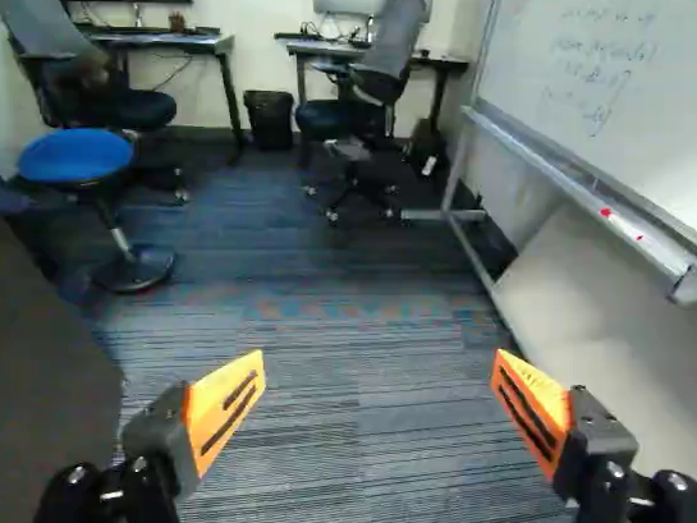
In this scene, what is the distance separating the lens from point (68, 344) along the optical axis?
798 mm

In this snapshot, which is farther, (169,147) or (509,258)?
(169,147)

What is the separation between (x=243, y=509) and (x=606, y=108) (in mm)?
1381

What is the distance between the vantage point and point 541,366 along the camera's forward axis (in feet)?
3.536

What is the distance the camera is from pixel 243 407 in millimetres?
165

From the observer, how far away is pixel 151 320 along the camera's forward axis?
123.7 centimetres

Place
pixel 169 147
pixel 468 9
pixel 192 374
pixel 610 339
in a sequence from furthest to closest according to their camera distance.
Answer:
pixel 169 147 > pixel 468 9 > pixel 192 374 > pixel 610 339

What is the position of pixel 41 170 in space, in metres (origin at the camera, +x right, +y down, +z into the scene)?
(-0.937, -0.274, 1.007)

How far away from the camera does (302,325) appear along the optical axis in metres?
1.237

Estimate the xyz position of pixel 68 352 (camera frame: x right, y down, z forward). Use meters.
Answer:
(-0.704, 0.231, 0.791)

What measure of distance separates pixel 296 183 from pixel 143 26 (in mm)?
1573

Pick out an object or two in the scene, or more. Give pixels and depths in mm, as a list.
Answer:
- dark panel (27,379): 636 mm
- metal-framed whiteboard (642,111): 647 mm

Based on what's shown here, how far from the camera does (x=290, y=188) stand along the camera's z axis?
2195mm

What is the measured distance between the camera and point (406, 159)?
109.19 inches

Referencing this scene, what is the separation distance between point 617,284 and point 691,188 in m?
0.382

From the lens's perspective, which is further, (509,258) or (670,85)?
(509,258)

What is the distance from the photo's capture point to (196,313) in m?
1.271

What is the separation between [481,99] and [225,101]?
2218 mm
